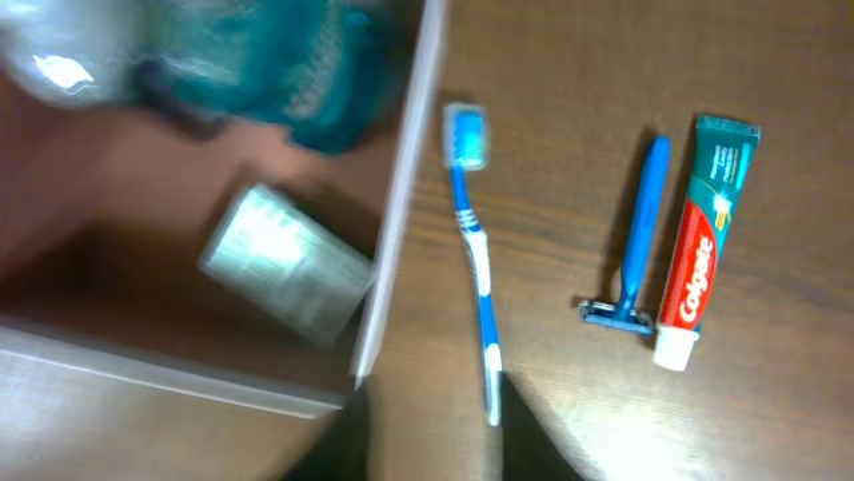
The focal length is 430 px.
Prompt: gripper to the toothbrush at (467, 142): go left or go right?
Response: Right!

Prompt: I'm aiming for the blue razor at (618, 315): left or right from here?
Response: Hmm, right.

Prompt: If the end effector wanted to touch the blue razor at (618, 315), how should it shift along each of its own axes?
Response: The gripper should go 11.5 centimetres to the right, 7.6 centimetres down and 14.3 centimetres forward.

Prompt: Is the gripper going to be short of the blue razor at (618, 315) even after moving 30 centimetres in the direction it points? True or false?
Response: False.

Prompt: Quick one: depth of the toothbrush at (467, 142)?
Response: It's 25.6 centimetres away.

